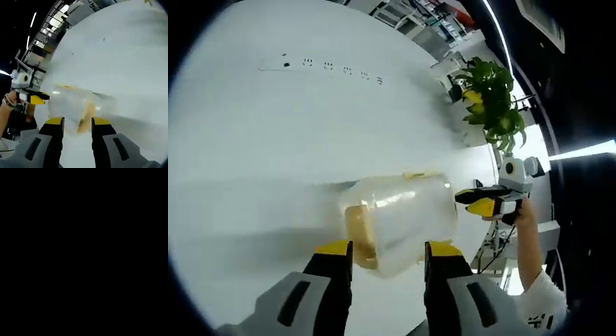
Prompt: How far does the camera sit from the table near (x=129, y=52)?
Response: approximately 7.1 in

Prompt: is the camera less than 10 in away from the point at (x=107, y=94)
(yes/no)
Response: yes

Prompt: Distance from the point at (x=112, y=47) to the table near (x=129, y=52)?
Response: approximately 2.8 in

